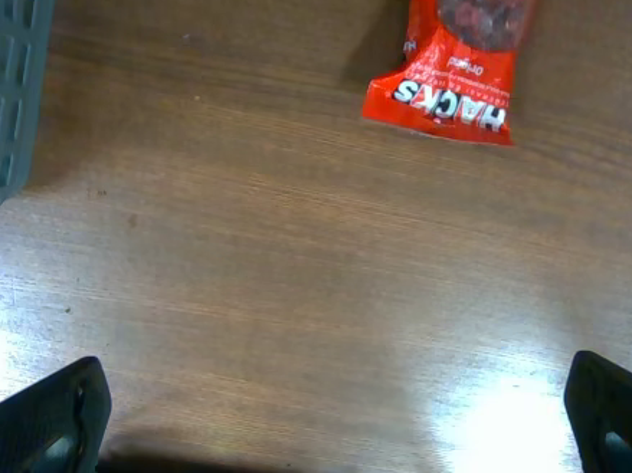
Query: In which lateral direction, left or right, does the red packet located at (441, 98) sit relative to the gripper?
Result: Right
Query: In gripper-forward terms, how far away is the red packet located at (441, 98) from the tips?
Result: 10.8 inches
